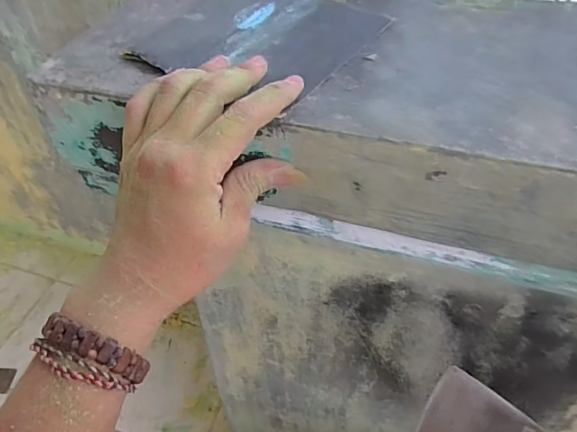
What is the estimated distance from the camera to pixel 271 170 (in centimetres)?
25.7

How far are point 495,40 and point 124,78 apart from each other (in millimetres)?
242

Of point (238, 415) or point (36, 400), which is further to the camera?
point (238, 415)

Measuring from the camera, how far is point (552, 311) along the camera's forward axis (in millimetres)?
346

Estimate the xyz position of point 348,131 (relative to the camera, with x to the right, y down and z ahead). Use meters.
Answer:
(0.031, -0.044, 0.236)

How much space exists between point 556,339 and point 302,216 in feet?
0.761

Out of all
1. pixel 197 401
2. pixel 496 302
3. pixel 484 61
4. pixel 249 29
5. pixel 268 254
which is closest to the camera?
pixel 484 61

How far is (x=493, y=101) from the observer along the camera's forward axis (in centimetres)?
25.0

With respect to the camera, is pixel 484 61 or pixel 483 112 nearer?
pixel 483 112

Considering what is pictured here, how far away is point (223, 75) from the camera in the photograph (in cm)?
24.2

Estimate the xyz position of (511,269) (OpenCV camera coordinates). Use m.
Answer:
(0.134, 0.032, 0.278)

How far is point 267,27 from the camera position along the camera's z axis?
315 millimetres

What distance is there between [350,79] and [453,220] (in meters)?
0.101

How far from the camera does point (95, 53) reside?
0.299 meters

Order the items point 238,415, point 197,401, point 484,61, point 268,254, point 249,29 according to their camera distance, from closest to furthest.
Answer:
point 484,61 → point 249,29 → point 268,254 → point 238,415 → point 197,401

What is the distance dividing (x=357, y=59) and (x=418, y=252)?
0.129 m

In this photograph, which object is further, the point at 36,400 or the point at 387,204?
the point at 387,204

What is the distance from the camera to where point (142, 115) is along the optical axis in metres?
0.240

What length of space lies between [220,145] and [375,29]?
164mm

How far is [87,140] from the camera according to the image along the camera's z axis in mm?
298

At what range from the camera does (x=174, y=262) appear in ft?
0.720

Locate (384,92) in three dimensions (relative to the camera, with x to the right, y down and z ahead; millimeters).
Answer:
(55, -71, 259)

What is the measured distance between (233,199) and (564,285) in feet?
0.661
